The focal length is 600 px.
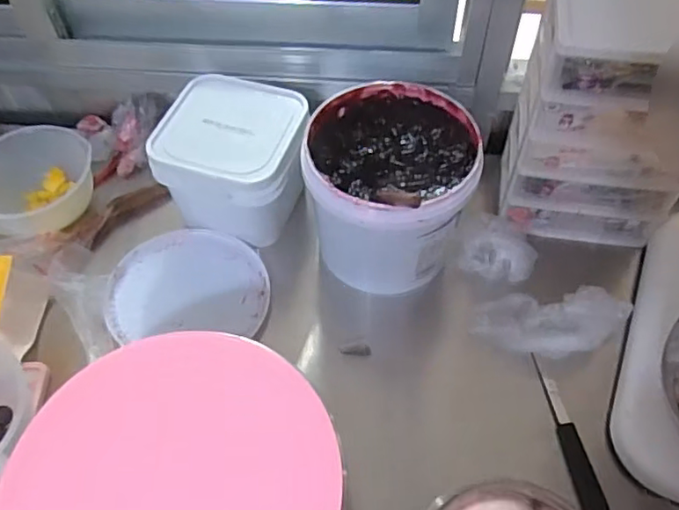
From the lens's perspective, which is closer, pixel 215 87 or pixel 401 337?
pixel 215 87

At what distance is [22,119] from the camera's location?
3.161ft

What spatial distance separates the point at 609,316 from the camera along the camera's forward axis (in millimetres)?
694

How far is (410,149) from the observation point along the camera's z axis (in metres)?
0.692

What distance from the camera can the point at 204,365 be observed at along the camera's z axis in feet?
1.956

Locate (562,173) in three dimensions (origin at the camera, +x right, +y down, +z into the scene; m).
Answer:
(0.264, -0.096, 0.712)

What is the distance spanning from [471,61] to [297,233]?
32.1 centimetres

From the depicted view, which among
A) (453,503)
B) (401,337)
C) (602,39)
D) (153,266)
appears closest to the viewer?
(453,503)

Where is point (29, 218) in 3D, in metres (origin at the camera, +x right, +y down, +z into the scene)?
(-0.400, -0.047, 0.775)

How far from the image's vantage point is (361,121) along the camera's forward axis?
726 millimetres

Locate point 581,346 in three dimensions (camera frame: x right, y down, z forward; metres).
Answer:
(0.276, 0.105, 0.683)

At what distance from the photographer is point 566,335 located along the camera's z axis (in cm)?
68.8

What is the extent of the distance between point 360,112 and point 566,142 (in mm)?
242

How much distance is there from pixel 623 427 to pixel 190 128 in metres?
0.601

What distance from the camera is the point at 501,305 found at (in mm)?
732

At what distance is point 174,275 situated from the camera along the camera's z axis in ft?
2.544

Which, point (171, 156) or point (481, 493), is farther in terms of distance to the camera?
point (171, 156)

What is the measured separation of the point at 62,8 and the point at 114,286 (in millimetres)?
395

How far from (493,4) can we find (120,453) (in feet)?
2.102

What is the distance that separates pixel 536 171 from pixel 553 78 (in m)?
0.128

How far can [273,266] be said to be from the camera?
31.91 inches

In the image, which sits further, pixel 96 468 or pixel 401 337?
pixel 401 337

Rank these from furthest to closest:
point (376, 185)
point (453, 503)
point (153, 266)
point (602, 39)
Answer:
point (153, 266), point (376, 185), point (602, 39), point (453, 503)
